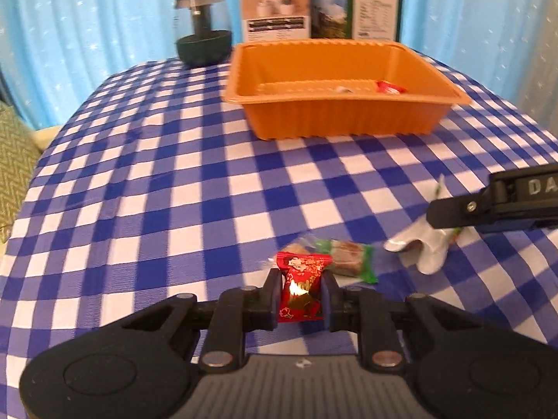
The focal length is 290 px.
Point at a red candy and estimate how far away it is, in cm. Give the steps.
Position in the image: (301, 285)
Opposite edges: (303, 253), (306, 321)
Size in pixels = √((306 − 303)² + (321 − 253)²) = 68 px
Real size ≈ 3.6 cm
Depth = focal length × real size / size in pixels = 290 × 3.6 / 68 = 15.4 cm
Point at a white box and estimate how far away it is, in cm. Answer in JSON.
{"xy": [274, 7], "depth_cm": 45.7}
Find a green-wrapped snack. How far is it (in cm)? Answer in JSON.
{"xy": [349, 256], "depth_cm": 19.0}
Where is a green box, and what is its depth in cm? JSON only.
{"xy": [374, 4], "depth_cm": 42.1}
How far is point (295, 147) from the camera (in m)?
0.304
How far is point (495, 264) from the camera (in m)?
0.195
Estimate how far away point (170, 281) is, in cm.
18.8
